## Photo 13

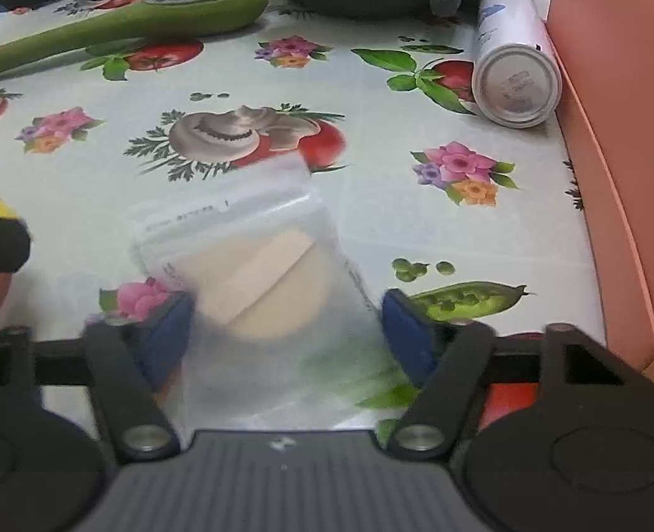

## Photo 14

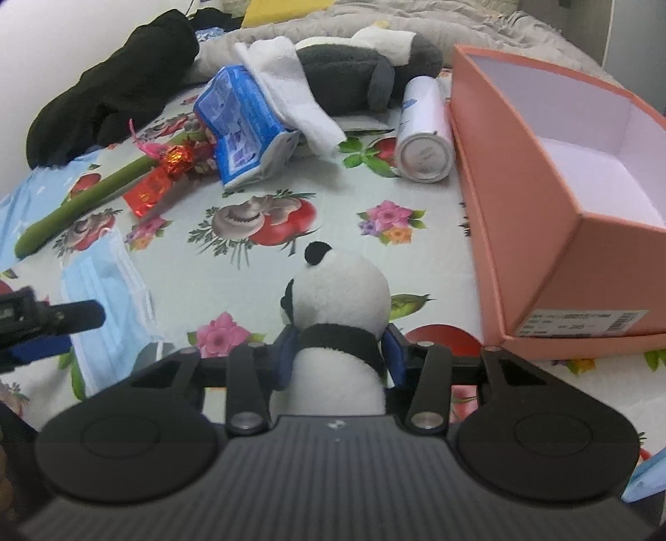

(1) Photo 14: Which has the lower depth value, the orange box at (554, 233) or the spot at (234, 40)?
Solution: orange box at (554, 233)
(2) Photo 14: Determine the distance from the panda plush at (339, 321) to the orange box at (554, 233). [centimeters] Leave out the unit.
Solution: 10.1
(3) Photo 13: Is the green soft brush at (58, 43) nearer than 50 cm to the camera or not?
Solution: yes
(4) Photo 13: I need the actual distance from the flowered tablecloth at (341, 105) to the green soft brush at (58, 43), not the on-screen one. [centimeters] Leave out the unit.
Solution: 25.9
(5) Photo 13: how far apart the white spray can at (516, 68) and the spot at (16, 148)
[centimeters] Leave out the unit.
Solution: 32.7
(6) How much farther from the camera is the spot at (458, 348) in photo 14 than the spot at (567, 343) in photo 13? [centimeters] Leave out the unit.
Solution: 9.6
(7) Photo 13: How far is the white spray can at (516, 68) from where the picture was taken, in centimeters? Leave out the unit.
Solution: 25.7
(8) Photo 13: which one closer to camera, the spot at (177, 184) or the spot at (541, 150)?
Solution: spot at (177, 184)
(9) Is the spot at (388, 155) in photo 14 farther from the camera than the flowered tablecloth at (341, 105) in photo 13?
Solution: yes
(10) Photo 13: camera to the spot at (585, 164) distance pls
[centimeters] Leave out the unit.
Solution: 22.8
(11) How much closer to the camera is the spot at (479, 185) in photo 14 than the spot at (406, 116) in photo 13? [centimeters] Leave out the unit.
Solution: 5.8
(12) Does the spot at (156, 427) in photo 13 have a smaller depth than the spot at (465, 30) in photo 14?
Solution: yes
